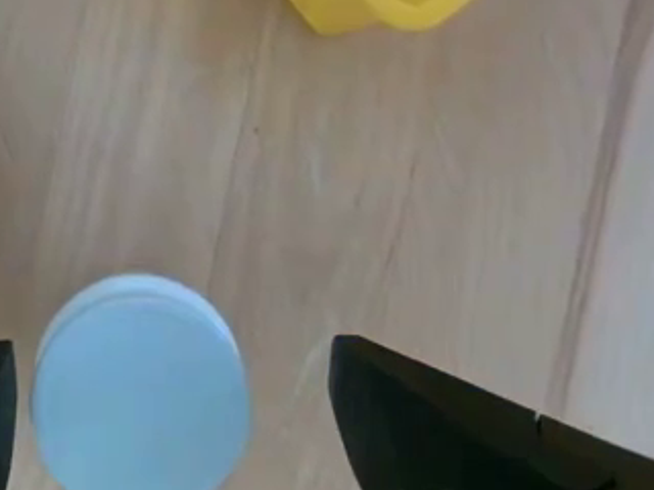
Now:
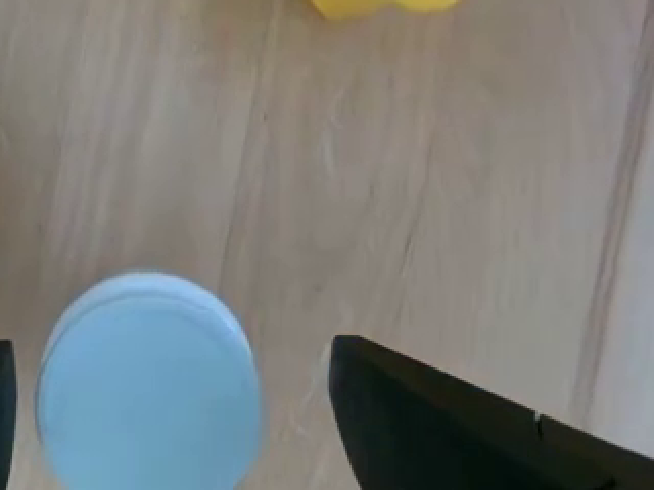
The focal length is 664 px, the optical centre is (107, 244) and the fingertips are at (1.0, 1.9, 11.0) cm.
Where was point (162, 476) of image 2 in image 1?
[151, 472]
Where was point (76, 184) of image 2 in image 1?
[69, 188]
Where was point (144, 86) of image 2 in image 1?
[140, 94]
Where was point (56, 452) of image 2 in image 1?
[48, 447]
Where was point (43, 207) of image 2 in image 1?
[37, 209]
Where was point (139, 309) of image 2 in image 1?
[133, 309]
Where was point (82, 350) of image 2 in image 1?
[77, 348]
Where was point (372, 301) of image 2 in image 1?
[356, 308]
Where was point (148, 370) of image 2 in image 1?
[140, 361]
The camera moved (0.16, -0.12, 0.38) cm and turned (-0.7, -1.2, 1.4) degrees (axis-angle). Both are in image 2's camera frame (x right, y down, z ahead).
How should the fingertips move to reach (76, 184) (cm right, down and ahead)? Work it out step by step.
Same point in image 1: (69, 188)
Lens distortion: small
Without the rotation = (69, 188) rotated by (0.7, 1.2, -1.4) degrees = (81, 181)
Parallax in x = 81 - 76 = 5 px, too small to triangulate
Estimated depth: about 15.5 cm
Right of the camera = (x - centre x) * depth / focal length = (76 - 107) * 15.5 / 664 = -0.7 cm
Down from the camera = (y - centre y) * depth / focal length = (184 - 244) * 15.5 / 664 = -1.4 cm
Offset = (right, down, depth) - fingertips = (-0.7, -1.4, 15.5) - (1.0, 1.9, 11.0) = (-1.7, -3.3, 4.5) cm
Between the fingers? no
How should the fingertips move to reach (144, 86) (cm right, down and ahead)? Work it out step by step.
Same point in image 1: (140, 94)
Lens distortion: small
Without the rotation = (140, 94) rotated by (0.7, 1.2, -1.4) degrees = (150, 84)
Parallax in x = 150 - 144 = 6 px, too small to triangulate
Estimated depth: about 15.5 cm
Right of the camera = (x - centre x) * depth / focal length = (144 - 107) * 15.5 / 664 = 0.9 cm
Down from the camera = (y - centre y) * depth / focal length = (86 - 244) * 15.5 / 664 = -3.7 cm
Offset = (right, down, depth) - fingertips = (0.9, -3.7, 15.5) - (1.0, 1.9, 11.0) = (-0.1, -5.6, 4.5) cm
Between the fingers? no
